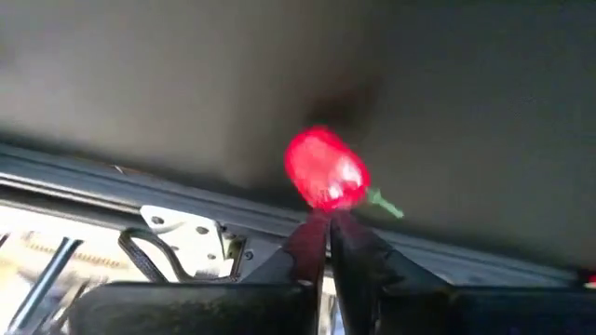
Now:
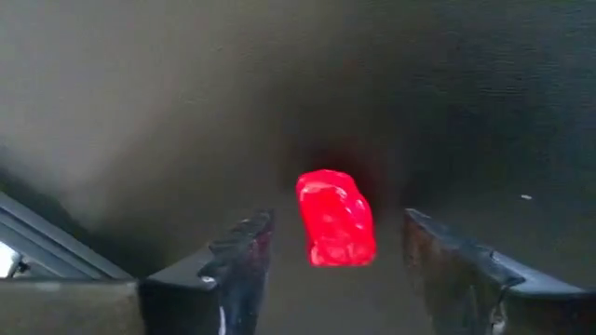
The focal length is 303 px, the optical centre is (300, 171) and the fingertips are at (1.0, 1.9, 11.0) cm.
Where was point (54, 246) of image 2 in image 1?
[228, 208]
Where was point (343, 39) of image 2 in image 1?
out of view
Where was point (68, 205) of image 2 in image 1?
[224, 177]
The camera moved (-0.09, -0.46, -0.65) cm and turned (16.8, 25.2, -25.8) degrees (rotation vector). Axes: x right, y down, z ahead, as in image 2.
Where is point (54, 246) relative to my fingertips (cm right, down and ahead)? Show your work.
Same point in image 1: (228, 208)
Lens distortion: too large to triangulate
Depth ≈ 16.3 cm
Right of the camera ≈ -13.5 cm
Down from the camera ≈ 4.1 cm
From the fingertips = (right, down, depth) − fingertips = (-13.5, 4.1, 16.3) − (1.0, 1.9, 11.0) = (-14.5, 2.2, 5.3) cm
Would closing now pinch that exact spot? no
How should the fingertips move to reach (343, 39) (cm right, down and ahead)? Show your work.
Same point in image 1: out of view, so can't triangulate
Depth ≈ 9.3 cm
Right of the camera = (x − centre x) × depth / focal length = (343 − 300) × 9.3 / 303 = 1.3 cm
Down from the camera = (y − centre y) × depth / focal length = (39 − 171) × 9.3 / 303 = -4.1 cm
From the fingertips = (right, down, depth) − fingertips = (1.3, -4.1, 9.3) − (1.0, 1.9, 11.0) = (0.3, -6.0, -1.7) cm
Would closing now pinch that exact spot? no
